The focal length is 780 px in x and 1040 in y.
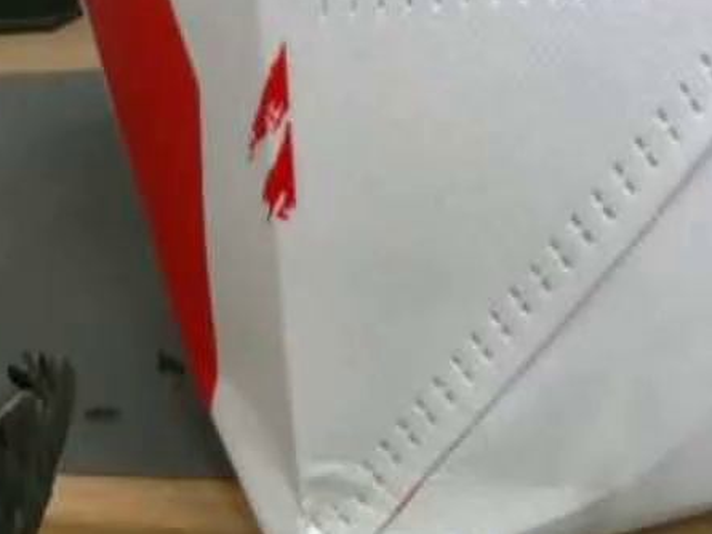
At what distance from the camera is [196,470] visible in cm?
23.2

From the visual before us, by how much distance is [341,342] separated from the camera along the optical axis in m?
0.180

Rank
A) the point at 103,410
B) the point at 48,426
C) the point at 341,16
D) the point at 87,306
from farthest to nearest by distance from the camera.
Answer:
the point at 87,306 → the point at 103,410 → the point at 341,16 → the point at 48,426

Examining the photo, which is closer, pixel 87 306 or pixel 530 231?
pixel 530 231

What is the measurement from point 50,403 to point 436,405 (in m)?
0.094

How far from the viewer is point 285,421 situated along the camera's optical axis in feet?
0.610

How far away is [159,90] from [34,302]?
0.163 metres

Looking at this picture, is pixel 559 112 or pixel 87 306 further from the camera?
pixel 87 306

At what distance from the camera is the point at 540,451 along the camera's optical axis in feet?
0.621

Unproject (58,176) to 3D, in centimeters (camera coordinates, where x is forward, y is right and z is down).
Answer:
(42.8, -16.4, -3.6)

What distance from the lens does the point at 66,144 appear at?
0.472 m

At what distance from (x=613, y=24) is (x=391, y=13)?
0.155 feet

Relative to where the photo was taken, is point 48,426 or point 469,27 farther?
point 469,27

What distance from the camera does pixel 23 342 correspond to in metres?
0.292

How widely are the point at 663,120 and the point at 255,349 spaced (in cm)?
10.0

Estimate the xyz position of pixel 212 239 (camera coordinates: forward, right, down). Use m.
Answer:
(0.189, -0.035, -0.005)

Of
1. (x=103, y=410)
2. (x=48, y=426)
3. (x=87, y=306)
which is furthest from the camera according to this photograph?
(x=87, y=306)

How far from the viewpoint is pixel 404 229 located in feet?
0.567

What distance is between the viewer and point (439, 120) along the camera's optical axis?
167mm

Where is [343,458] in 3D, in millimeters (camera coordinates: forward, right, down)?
(186, -3, 35)

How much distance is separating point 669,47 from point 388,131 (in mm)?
62

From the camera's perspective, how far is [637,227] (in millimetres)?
176

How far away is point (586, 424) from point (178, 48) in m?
0.117
